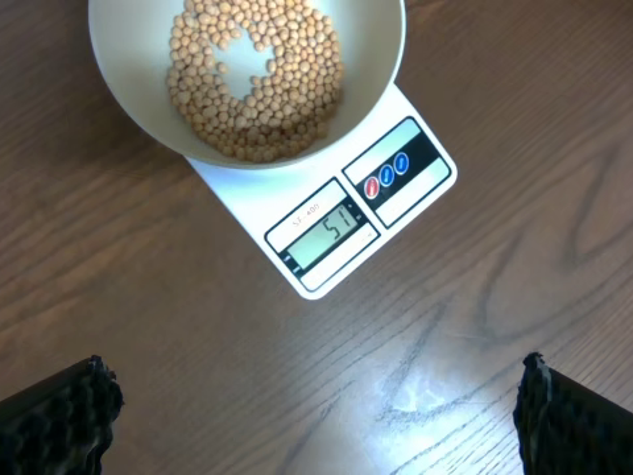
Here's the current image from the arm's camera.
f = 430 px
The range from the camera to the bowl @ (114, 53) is 0.232 m.
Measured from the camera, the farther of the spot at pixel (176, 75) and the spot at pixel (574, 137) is the spot at pixel (574, 137).
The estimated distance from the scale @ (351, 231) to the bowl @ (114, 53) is 0.184 m.
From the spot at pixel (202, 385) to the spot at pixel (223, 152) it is 0.168 m.
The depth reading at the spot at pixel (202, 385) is 0.312 m.
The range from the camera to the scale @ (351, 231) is 0.312 m.
